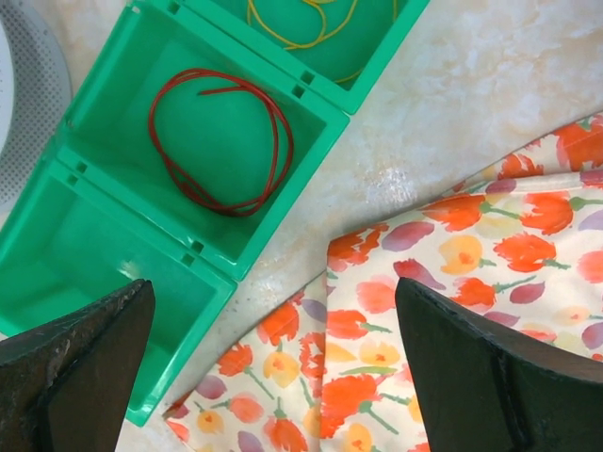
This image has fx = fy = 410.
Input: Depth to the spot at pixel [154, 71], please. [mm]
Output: 314
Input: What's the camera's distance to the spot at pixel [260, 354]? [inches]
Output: 12.9
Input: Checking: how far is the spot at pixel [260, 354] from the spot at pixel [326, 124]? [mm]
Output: 191
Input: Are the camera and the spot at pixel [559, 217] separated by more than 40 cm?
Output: No.
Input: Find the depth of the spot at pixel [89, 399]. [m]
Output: 0.096
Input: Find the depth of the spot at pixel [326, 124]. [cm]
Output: 24.1
